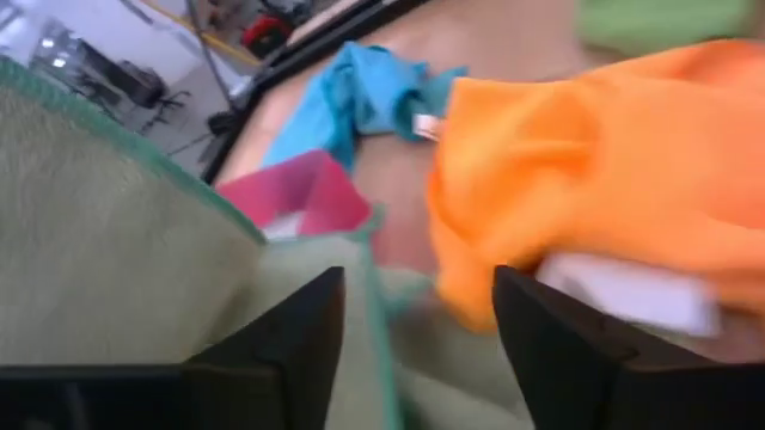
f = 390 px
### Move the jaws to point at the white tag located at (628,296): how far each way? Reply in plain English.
Jog 78 mm to the right and 19 mm down.

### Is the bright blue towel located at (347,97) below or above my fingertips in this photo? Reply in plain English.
In the photo, the bright blue towel located at (347,97) is above the fingertips.

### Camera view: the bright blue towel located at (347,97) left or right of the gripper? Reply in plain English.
It's left for the bright blue towel located at (347,97).

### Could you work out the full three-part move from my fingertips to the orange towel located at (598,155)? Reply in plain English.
The orange towel located at (598,155) is 80 mm to the right, 25 mm up and 67 mm forward.

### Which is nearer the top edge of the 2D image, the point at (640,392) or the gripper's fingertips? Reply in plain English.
The gripper's fingertips are nearer the top of the 2D image than the point at (640,392).

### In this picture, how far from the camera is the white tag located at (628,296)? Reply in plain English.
The white tag located at (628,296) sits about 140 mm away.

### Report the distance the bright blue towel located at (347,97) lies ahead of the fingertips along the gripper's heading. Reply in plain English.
Around 280 mm to go.

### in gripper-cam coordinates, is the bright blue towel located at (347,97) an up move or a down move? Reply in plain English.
The answer is up.

